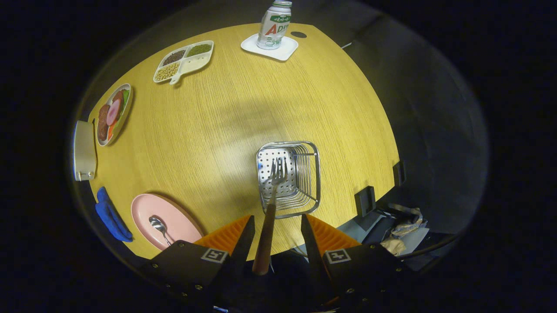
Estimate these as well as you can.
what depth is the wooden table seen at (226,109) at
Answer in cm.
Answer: Roughly 24.0 cm.
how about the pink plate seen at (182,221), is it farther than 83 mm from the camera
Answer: Yes.
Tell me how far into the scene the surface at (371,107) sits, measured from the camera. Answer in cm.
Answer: Roughly 33.1 cm.
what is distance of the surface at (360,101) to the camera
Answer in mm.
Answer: Roughly 320 mm.
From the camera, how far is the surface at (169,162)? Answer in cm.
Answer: Roughly 20.8 cm.
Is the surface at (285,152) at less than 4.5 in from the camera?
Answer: No.
